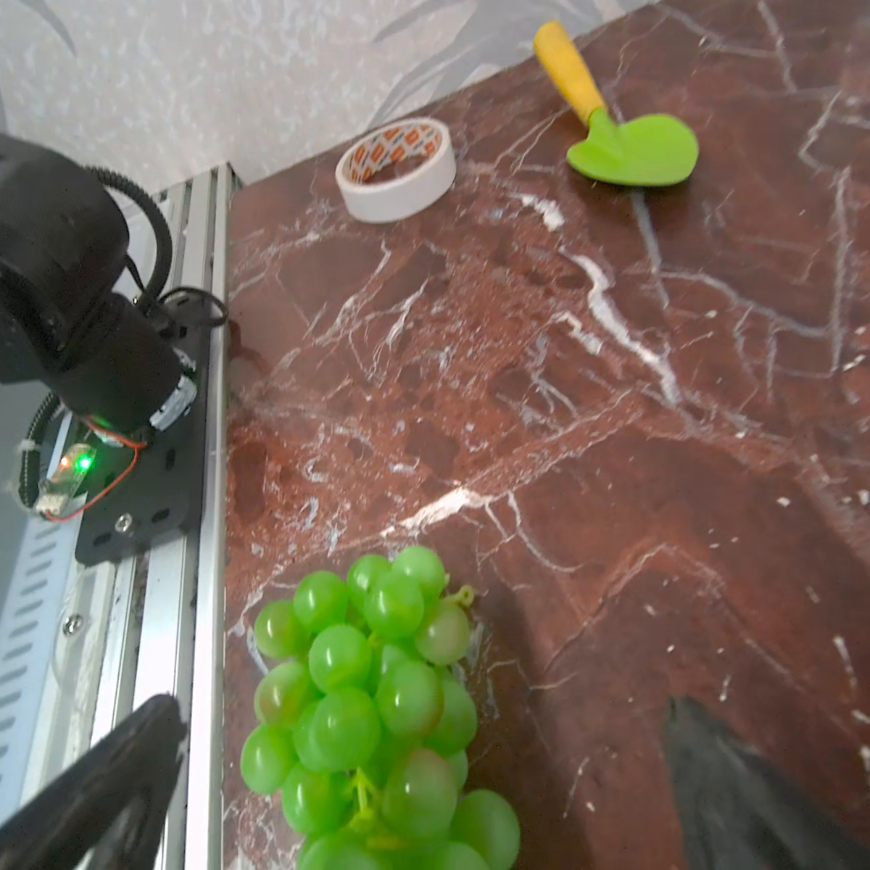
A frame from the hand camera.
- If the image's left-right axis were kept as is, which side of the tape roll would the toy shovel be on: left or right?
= right
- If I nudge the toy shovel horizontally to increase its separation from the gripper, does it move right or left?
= right
